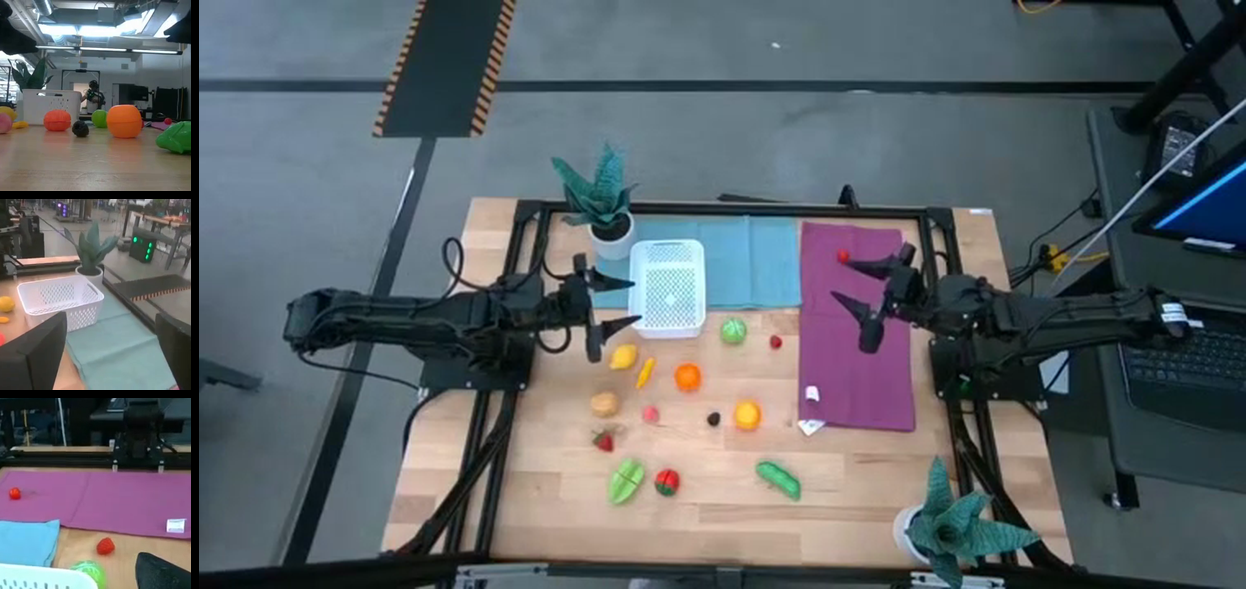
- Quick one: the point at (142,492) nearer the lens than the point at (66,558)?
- nope
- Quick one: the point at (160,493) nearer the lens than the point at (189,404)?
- yep
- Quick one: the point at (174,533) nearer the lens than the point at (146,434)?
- yep
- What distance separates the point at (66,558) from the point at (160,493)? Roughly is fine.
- 27 cm
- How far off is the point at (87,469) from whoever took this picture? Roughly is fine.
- 71 cm
